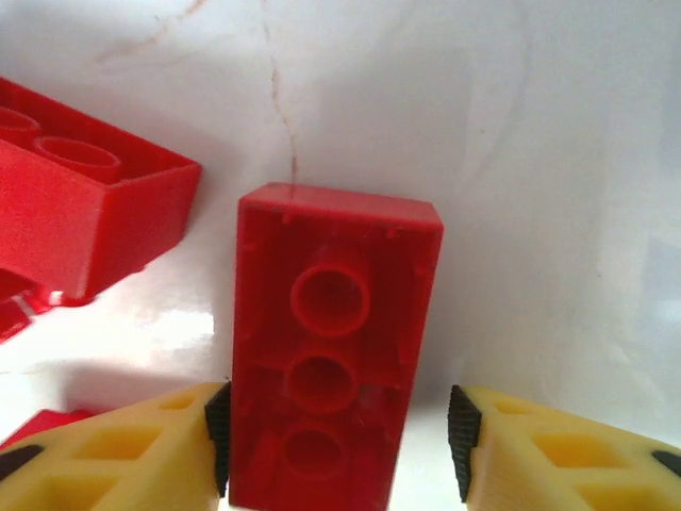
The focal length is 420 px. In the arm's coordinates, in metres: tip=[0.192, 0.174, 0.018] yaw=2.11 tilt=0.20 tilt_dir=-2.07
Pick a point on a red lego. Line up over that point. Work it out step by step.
Red lego: pixel (332, 287)
Where the gripper would land: (344, 405)
Error right in the image: about -0.002 m
Error up in the image: about 0.030 m
Image right, in the arm's axes = (cos(yaw), sin(yaw)) = (cos(2.11), sin(2.11)) = (-0.513, 0.858)
Image up, in the arm's axes = (-sin(yaw), cos(yaw)) = (-0.858, -0.513)
Move = error right * image right + error up * image up = -0.002 * (-0.513, 0.858) + 0.030 * (-0.858, -0.513) = (-0.025, -0.017) m
Target = tip + move = (0.192, 0.174) + (-0.025, -0.017) = (0.167, 0.157) m
Length of the move = sqrt((-0.025)^2 + (-0.017)^2) = 0.030 m
Already lined up (within 0.02 m)? 0.030 >= 0.02, so no
